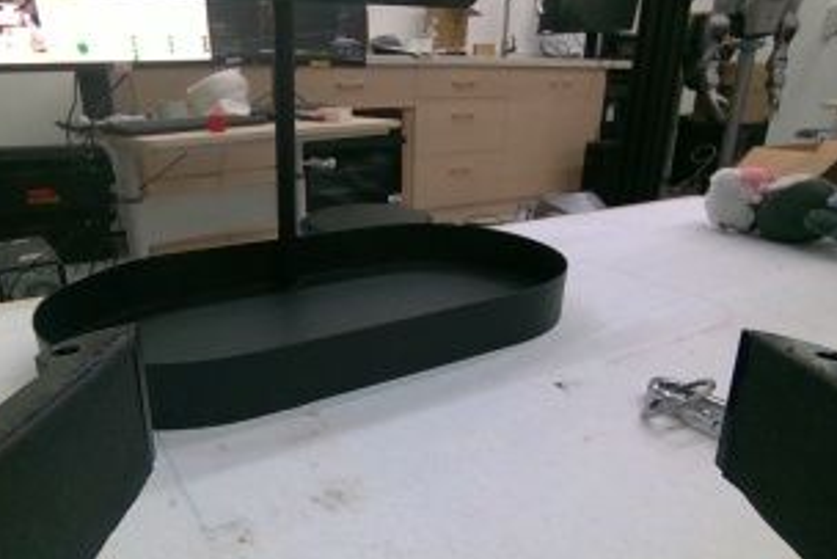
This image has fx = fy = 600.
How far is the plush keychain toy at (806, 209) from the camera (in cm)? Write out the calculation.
Real span ≈ 5.3 cm
Edge pixels: (803, 242), (811, 176)
Span in pixels = √((811 - 803)² + (242 - 176)²) = 66 px
Distance from the camera = focal length · real span / span in pixels = 600 · 5.3 / 66 = 48.2 cm
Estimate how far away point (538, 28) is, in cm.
340.3
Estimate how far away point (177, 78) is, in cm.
180.2
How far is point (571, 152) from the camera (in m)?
3.45
